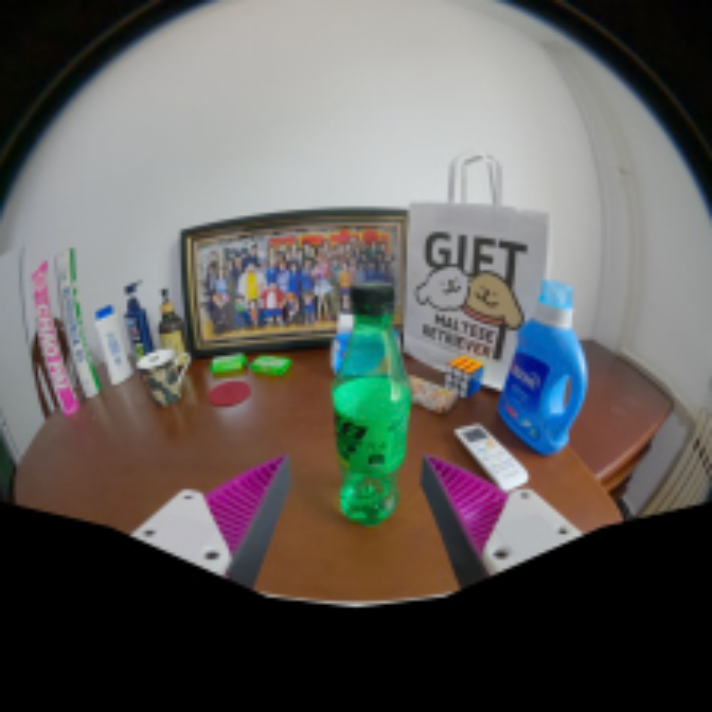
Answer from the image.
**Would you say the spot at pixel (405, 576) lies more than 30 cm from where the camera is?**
no

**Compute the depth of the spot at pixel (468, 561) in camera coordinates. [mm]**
68

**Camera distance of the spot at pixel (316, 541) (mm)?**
243

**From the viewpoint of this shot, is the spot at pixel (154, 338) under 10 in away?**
no

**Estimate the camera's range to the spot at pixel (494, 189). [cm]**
38.2

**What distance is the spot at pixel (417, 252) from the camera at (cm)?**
55.2

